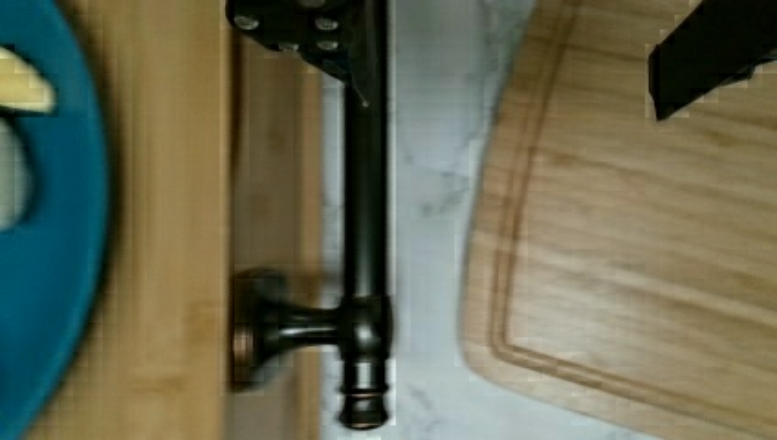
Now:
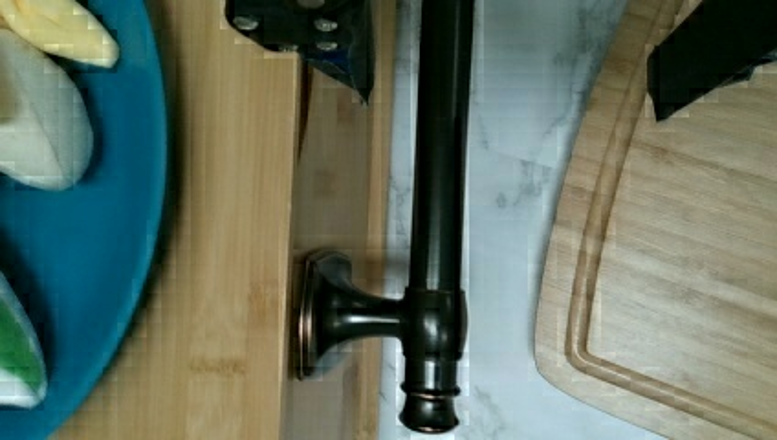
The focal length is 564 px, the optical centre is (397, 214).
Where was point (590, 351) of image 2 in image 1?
[510, 341]
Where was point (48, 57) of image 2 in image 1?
out of view
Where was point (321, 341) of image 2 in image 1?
[262, 356]
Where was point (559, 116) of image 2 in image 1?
[473, 130]
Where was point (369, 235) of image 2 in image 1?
[303, 252]
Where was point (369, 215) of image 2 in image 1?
[302, 231]
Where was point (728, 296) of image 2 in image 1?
[626, 282]
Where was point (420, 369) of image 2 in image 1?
[354, 371]
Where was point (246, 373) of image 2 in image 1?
[186, 390]
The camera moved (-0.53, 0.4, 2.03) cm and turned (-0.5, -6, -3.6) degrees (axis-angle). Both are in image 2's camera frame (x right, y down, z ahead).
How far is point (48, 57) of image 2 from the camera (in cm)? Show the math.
Match in image 1: out of view, so can't triangulate
Depth ≈ 20.7 cm
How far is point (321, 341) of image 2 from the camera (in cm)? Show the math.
Match in image 1: (262, 356)
Lens distortion: small
With the camera's turn undone = (262, 356) rotated by (0.5, 6, 3.6) degrees = (315, 341)
Shift in x = 315 - 321 = -6 px, too small to triangulate
Depth ≈ 22.1 cm
